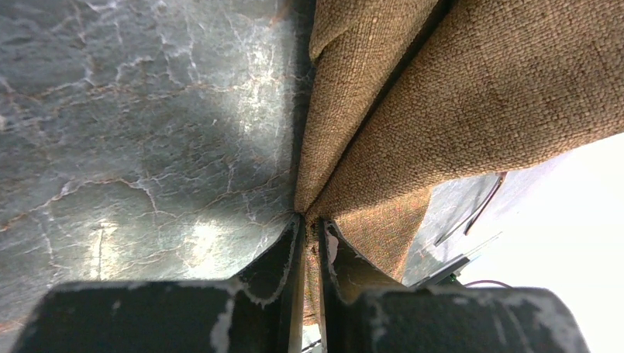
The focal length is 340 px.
Of point x=78, y=40 and point x=381, y=161, the camera is closer to point x=78, y=40.
Of point x=546, y=118 and point x=18, y=103, the camera is closer to point x=18, y=103.
Of point x=288, y=248 and point x=373, y=14, the camera is closer to point x=373, y=14.
Point x=585, y=136 appears at a camera distance of 0.080 metres.
distance from point x=288, y=248 to point x=585, y=136 is roughly 0.082 metres
The distance of point x=78, y=40 from point x=18, y=103 is about 0.016 metres.
